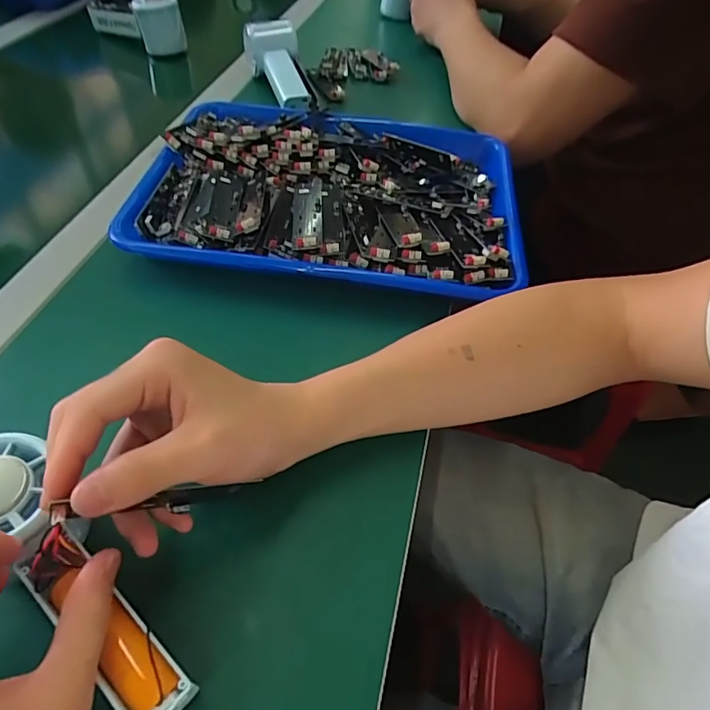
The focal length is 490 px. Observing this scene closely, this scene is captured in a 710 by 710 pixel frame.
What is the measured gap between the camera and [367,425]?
0.943ft

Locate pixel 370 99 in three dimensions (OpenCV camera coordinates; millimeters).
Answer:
(20, -342, 662)

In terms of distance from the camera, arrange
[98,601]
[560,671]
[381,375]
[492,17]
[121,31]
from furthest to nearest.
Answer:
[492,17] → [121,31] → [560,671] → [381,375] → [98,601]

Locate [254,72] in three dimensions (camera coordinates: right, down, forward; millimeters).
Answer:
(-127, -356, 621)

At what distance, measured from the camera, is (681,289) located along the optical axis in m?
0.308

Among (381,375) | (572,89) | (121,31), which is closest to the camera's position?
(381,375)

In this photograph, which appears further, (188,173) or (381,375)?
(188,173)

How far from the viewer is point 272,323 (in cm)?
39.6

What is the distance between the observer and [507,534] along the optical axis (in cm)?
45.5

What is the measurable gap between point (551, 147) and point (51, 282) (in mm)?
503

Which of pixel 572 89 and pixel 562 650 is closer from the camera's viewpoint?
pixel 562 650

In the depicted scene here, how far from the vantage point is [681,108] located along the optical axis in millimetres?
481

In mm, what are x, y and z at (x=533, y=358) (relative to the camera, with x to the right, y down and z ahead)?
(111, 2, 310)

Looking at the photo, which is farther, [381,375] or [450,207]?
[450,207]

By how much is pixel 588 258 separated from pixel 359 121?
1.201 feet

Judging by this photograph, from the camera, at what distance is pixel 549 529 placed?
0.447 meters

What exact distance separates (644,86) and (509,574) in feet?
1.545

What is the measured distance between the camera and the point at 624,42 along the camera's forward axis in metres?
0.434

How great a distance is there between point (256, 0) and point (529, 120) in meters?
0.682

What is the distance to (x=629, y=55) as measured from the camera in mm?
442

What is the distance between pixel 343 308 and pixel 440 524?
9.15 inches

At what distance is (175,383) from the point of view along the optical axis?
0.749 feet

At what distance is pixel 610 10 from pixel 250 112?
13.67 inches
